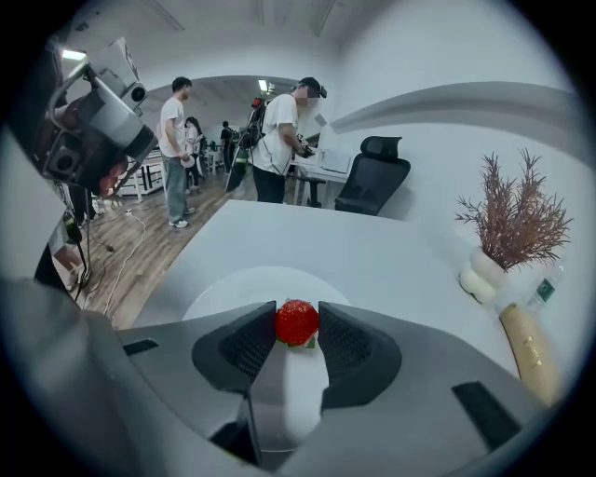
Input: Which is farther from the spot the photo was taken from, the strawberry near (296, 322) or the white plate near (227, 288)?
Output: The white plate.
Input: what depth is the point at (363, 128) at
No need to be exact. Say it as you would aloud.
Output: One thousand two hundred fifty-five millimetres.
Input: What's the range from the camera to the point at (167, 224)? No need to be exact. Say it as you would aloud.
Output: One thousand three hundred ninety-eight millimetres.
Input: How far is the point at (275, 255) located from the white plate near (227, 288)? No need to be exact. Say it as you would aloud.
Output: Eighty millimetres.
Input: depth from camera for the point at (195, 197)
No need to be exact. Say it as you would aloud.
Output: Two thousand two hundred one millimetres.
